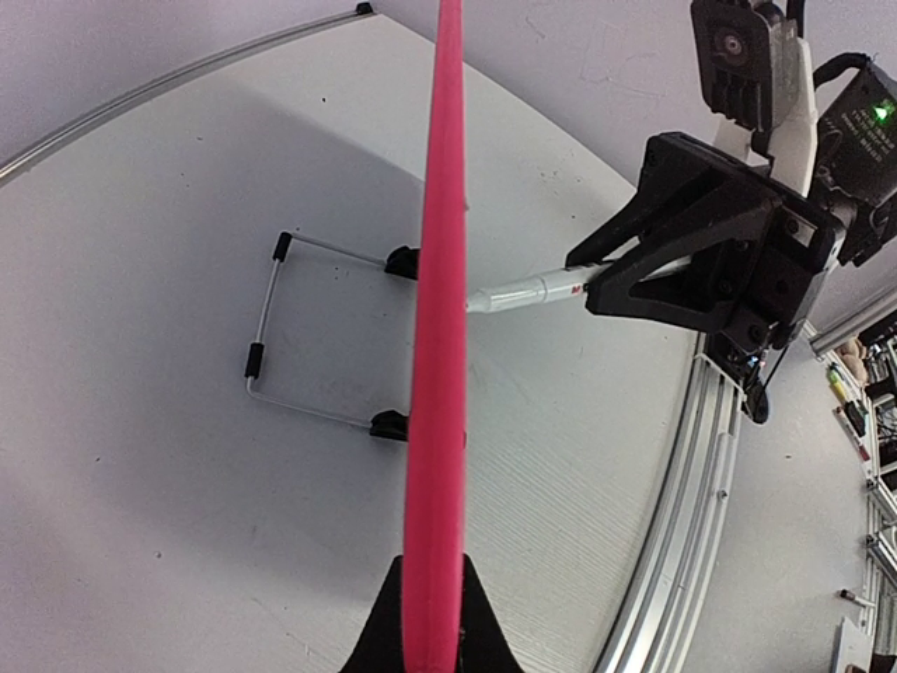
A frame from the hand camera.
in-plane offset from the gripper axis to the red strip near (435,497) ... Left 0.0 centimeters / up 4.8 centimeters
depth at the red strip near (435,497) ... 5.1 centimeters
